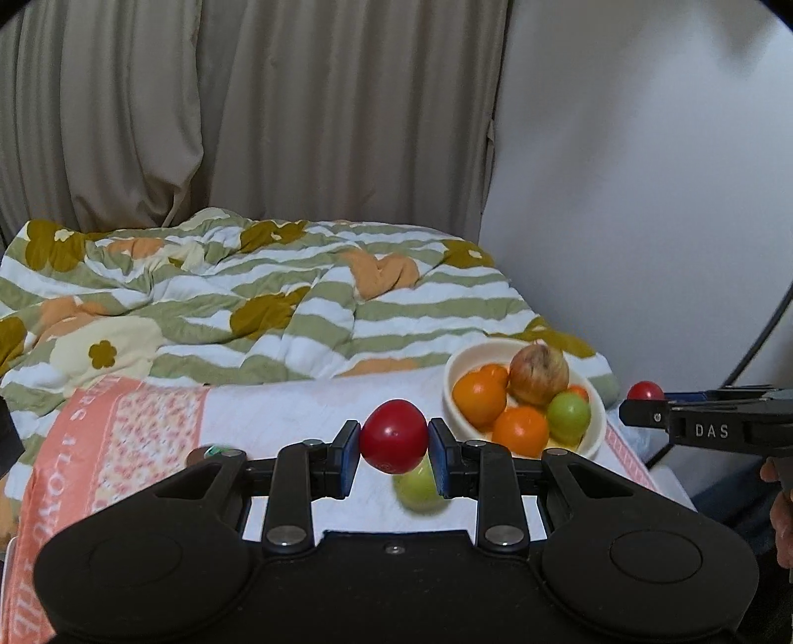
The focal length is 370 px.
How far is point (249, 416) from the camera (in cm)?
35.6
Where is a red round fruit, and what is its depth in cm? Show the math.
Location: (395, 437)
Endpoints: (375, 467), (416, 407)
Apparent size = √((416 - 375)² + (467 - 407)²) = 73 px
Real size ≈ 3.0 cm
Depth = focal length × real size / apparent size = 370 × 3.0 / 73 = 15.2 cm
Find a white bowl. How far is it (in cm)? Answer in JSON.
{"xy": [499, 349], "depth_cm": 46.3}
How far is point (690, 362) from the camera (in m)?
0.64
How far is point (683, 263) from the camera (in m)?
0.63
